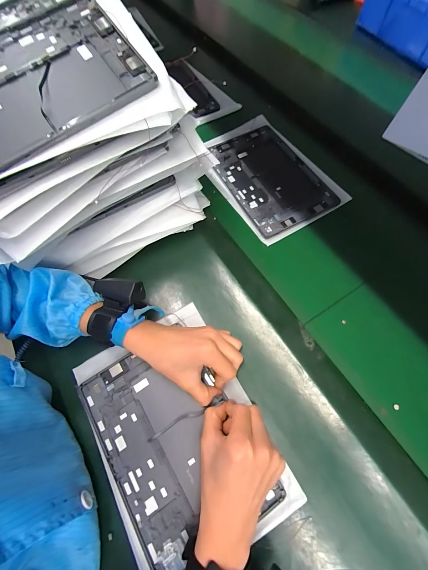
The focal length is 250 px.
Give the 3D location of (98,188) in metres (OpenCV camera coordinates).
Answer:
(-0.140, -0.118, 0.302)

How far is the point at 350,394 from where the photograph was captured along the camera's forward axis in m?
0.34

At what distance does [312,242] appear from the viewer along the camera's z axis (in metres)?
0.43

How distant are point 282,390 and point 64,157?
389 mm

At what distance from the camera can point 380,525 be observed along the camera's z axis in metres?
0.28

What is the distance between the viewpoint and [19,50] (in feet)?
0.95

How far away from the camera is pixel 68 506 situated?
0.24 meters

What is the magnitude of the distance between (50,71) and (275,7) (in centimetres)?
108.3

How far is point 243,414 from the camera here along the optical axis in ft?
0.92

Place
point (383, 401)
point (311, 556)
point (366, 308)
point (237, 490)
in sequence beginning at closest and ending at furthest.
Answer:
point (237, 490) → point (311, 556) → point (383, 401) → point (366, 308)

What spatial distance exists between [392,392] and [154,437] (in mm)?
330

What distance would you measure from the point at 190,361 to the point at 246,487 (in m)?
0.14

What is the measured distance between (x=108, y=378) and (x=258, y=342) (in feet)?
0.73

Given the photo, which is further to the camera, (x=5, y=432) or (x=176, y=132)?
(x=176, y=132)

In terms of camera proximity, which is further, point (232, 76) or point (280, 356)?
point (232, 76)

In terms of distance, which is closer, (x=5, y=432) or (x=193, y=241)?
(x=5, y=432)

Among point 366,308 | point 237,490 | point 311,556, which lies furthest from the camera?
point 366,308

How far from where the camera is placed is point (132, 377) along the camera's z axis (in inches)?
14.02

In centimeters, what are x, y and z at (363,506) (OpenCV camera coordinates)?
(17.3, 25.7, 28.7)

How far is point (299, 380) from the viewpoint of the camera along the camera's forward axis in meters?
0.34

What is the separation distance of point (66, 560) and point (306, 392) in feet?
1.06

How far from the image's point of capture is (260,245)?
1.423 ft

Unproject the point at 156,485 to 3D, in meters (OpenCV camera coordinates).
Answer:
(-0.072, 0.248, 0.306)
